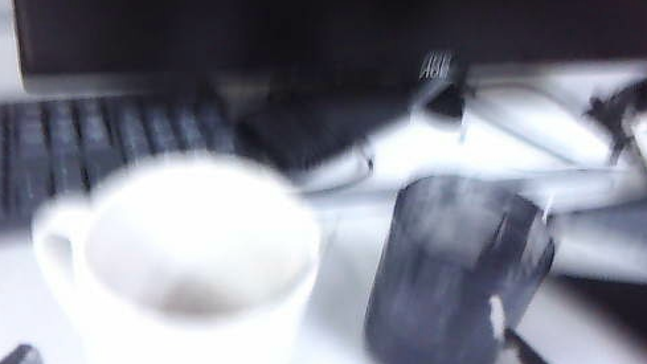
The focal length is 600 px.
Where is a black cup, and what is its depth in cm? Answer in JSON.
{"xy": [492, 240], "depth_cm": 30.2}
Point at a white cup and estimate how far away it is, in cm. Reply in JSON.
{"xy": [181, 269], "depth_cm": 26.3}
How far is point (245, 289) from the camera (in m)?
0.263
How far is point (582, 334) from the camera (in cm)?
36.8
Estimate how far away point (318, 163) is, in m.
0.443
